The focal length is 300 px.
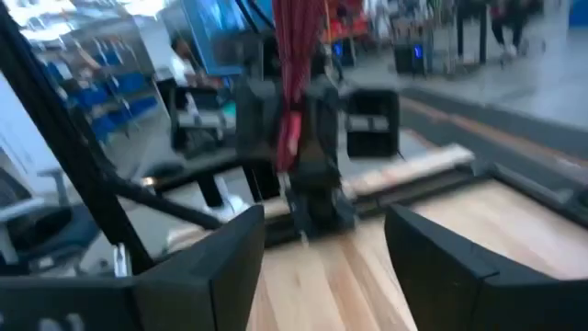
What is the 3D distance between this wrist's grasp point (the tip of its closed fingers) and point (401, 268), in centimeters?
3.0

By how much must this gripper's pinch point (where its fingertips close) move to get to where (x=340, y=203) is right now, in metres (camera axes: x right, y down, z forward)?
(0.074, 0.056, 0.496)

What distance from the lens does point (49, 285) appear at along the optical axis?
1.40 inches

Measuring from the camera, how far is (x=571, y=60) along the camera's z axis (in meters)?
3.635

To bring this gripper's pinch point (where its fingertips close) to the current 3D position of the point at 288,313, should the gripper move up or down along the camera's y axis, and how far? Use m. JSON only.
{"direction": "down", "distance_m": 0.201}

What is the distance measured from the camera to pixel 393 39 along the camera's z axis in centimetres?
479.9

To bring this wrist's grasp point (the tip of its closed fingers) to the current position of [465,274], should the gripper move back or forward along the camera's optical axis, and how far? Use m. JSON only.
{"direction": "back", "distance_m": 0.047}

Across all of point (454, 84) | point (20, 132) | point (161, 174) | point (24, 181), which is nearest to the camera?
point (161, 174)

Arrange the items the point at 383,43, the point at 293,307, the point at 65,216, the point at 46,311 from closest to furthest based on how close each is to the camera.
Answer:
the point at 46,311 → the point at 293,307 → the point at 65,216 → the point at 383,43

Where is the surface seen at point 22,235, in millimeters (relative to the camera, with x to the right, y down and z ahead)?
(-1296, 323, 1386)

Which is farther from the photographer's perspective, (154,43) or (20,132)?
(154,43)

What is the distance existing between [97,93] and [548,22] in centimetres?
700.8

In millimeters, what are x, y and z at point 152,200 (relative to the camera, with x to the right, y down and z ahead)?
(-249, 58, 504)

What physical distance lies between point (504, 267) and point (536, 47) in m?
5.659

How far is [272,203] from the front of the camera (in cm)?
72.0

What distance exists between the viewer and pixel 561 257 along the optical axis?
422mm

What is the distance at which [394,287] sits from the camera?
44.4 cm

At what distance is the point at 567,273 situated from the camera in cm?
40.0

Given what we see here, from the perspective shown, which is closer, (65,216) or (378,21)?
(65,216)

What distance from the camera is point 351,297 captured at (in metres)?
0.445

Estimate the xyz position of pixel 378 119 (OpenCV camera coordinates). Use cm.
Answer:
(6.6, -3.9, 24.6)

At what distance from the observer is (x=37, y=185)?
182.7 cm

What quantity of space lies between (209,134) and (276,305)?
2.202 feet

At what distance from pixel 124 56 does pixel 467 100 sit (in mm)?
4711

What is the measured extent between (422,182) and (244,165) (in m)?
0.521

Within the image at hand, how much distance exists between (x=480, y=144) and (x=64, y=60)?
17.150 feet

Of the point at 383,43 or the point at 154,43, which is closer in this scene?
the point at 154,43
